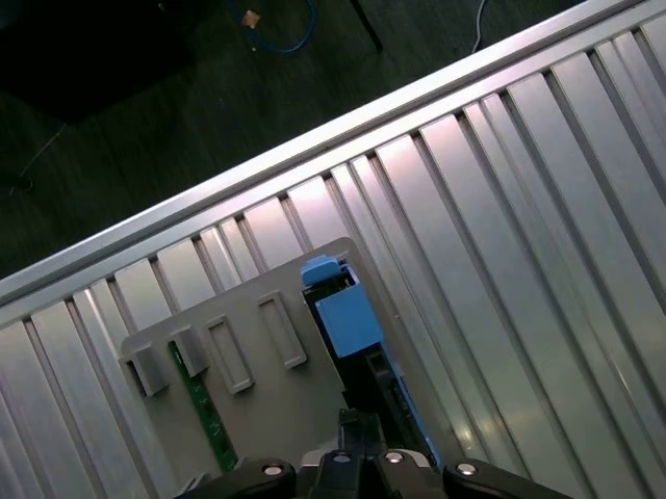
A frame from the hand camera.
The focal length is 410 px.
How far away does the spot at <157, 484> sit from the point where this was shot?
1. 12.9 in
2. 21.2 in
1
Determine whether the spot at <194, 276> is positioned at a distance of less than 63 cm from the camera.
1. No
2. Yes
2
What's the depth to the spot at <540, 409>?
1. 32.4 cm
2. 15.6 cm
1
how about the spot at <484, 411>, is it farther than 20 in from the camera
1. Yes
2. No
2
